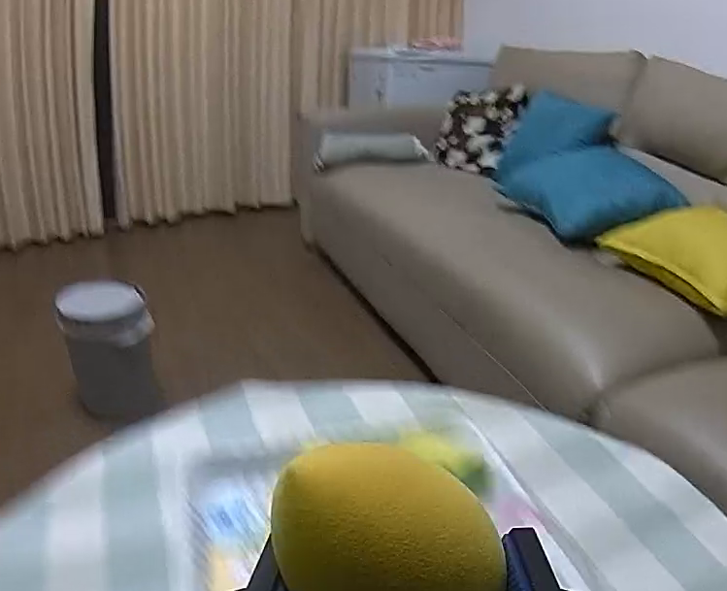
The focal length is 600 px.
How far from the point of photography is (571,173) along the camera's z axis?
1437 millimetres

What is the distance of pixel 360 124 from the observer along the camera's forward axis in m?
2.161

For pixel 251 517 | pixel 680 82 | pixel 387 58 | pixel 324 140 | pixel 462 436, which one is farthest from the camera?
pixel 387 58

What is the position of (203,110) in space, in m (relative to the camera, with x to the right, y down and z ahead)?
(-0.750, -0.887, 2.664)

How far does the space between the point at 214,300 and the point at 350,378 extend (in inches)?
26.38

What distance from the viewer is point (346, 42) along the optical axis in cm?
276.1

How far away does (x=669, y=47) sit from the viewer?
1.620 m

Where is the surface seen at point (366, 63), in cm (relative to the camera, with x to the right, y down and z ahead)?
(0.2, -104.1, 253.8)

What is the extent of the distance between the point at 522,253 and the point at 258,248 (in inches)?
54.13

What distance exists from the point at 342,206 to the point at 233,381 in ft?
2.287

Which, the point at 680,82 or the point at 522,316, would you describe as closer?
the point at 522,316

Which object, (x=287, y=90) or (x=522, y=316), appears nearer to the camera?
(x=522, y=316)

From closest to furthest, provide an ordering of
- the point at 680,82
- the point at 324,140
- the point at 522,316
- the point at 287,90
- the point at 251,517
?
the point at 251,517, the point at 522,316, the point at 680,82, the point at 324,140, the point at 287,90

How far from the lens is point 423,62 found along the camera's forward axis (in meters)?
2.318

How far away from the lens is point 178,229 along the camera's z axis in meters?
2.655

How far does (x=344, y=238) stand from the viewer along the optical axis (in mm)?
1917

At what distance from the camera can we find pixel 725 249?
40.41 inches

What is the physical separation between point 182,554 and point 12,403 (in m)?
1.275

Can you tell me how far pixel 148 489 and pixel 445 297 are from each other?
2.995 ft

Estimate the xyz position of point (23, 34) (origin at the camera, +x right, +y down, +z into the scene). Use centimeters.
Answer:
(-151.2, -122.8, 219.4)

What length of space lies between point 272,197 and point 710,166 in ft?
6.887

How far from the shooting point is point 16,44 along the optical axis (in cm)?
220.0

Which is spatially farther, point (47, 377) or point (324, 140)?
point (324, 140)
